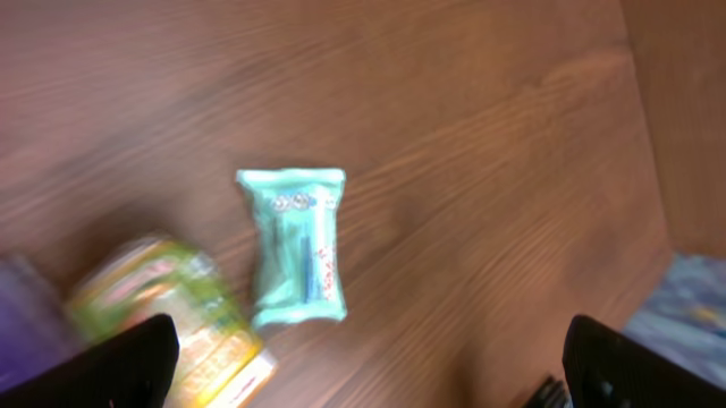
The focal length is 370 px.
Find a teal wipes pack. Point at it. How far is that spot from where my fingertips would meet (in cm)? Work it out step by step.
Where the fingertips would meet: pixel (361, 335), depth ≈ 9.5 cm
Teal wipes pack: pixel (296, 194), depth ≈ 28.4 cm
Ahead = object depth - fingertip depth = 28.4 - 9.5 = 18.9 cm
Right of the fingertips ≈ -5.2 cm
Down from the fingertips ≈ -4.2 cm
Distance = √(ahead² + right² + down²) = √(18.9² + (-5.2)² + (-4.2)²) = 20.0 cm
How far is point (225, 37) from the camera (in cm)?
28.3
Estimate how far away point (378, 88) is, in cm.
35.4
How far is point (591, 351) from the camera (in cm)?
7.7
